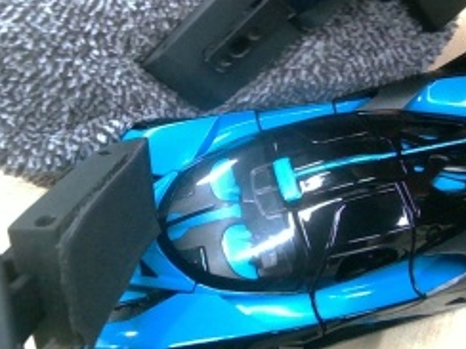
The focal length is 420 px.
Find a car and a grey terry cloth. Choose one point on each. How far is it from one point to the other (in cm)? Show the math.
Car: pixel (319, 245), depth ≈ 9.4 cm
Grey terry cloth: pixel (21, 82), depth ≈ 10.1 cm
Gap across the image ≈ 8.2 cm
Depth gap = 10.1 - 9.4 = 0.7 cm
Straight-line distance = √(gap across the image² + depth gap²) = √(8.2² + 0.7²) = 8.2 cm
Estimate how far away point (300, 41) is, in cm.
11.5
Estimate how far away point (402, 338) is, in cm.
11.1
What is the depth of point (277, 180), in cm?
9.8
